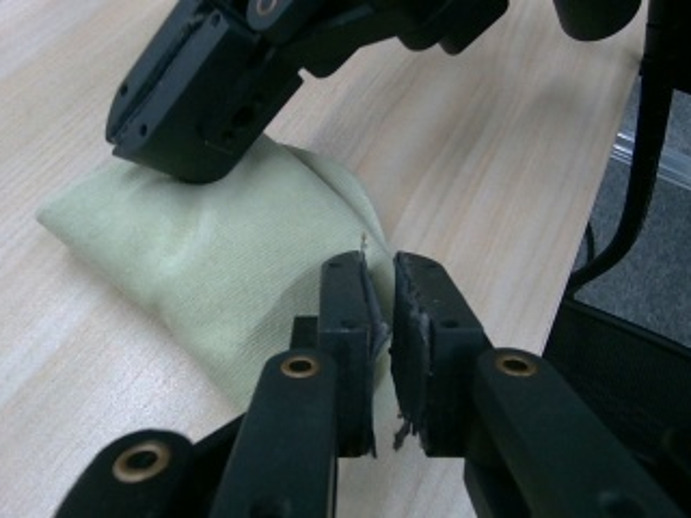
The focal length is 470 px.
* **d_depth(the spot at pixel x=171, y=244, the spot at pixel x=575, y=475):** 6.2 cm.
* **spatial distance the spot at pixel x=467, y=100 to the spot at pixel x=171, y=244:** 12.1 cm.
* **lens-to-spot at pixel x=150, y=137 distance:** 9.5 cm.
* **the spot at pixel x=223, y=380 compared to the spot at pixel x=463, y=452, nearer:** The spot at pixel x=463, y=452.
